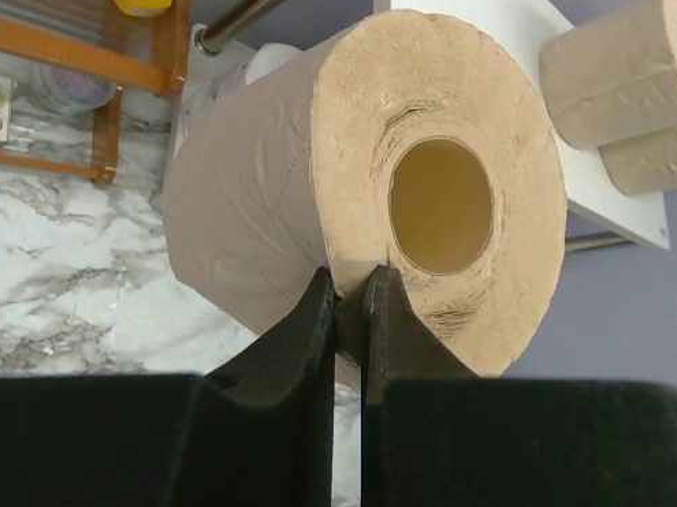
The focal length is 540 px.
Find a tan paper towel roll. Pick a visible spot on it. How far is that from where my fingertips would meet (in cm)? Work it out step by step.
Where the fingertips would meet: pixel (357, 278), depth: about 14.9 cm
Tan paper towel roll: pixel (622, 75), depth: about 41.7 cm
Ahead = object depth - fingertip depth = 41.7 - 14.9 = 26.8 cm
Right of the fingertips: about 19.4 cm
Down from the fingertips: about -12.5 cm
Distance = sqrt(ahead^2 + right^2 + down^2) = sqrt(26.8^2 + 19.4^2 + (-12.5)^2) = 35.4 cm
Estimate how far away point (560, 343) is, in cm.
84.5
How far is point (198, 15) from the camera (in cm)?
54.8
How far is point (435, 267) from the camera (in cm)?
16.1
